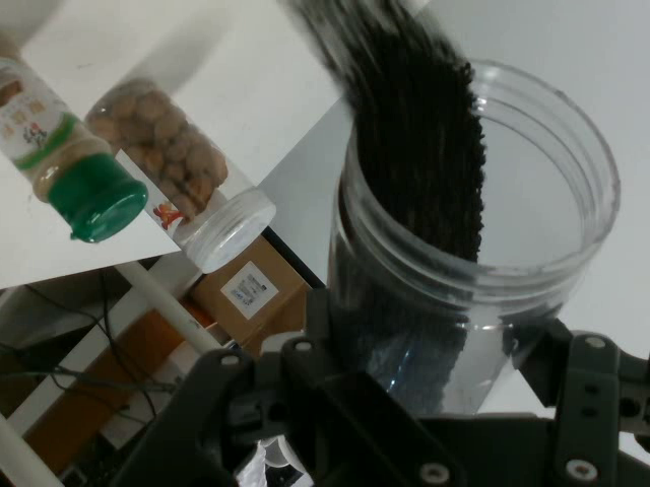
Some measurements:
Estimate the distance from the camera to the spot at (x=135, y=202). A rough figure will do. Say it as you would aloud.

twenty-seven centimetres

If I drew a straight line from the spot at (x=74, y=423) to the spot at (x=135, y=202), how long would it be? A rough figure will do. Say it as you would aloud.

one hundred thirty-one centimetres

From this vantage point, how far off is the spot at (x=74, y=423)? A rough figure will do. Say it as you would aloud.

one hundred forty-one centimetres

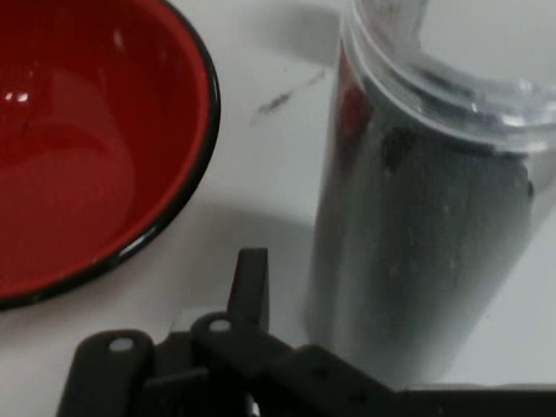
Estimate the distance from the camera to the spot at (x=27, y=79). A rough figure will do. Say it as you would aloud.

thirty-four centimetres

If I drew a straight line from the jar at pixel (x=459, y=174) to the bowl at pixel (x=27, y=125), how long would it be? A rough figure will do. Say it as you would aloud.

twenty-three centimetres

From this vantage point, how far off is the jar at pixel (x=459, y=174)? A rough figure will do. Say it as you would aloud.

sixteen centimetres

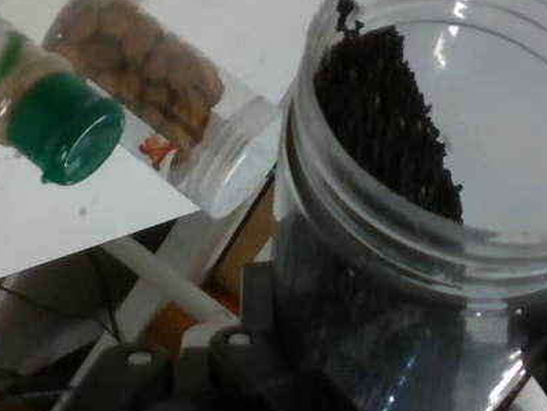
Estimate the distance from the camera to the spot at (x=188, y=11). A rough figure will do. Say it as you would aloud.

fifty-three centimetres

If I drew a straight line from the spot at (x=18, y=291) to the spot at (x=188, y=11), how long would it be? A rough figure will do. Say it as you would aloud.

one hundred two centimetres

From this vantage point, how far off is the spot at (x=113, y=407)? A rough figure will do. Say it as you would aloud.

twelve centimetres

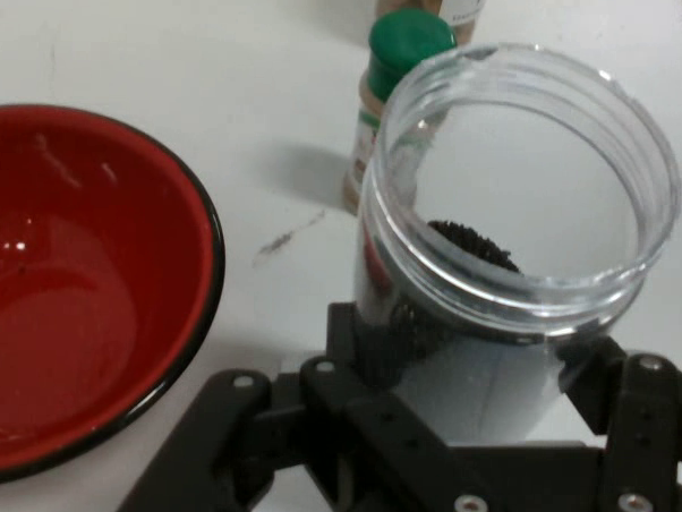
Estimate the distance from the camera to the spot at (x=646, y=93). A rough figure will do. Say it as you would aloud.

forty-two centimetres

If I drew a straight line from the spot at (x=113, y=262) to the spot at (x=44, y=370), how long would it be? A rough figure will do. Say it as you would aloud.

five centimetres

From this vantage point, how far off is the spot at (x=267, y=455)? A rough figure will do. Say it as you would aloud.

fourteen centimetres

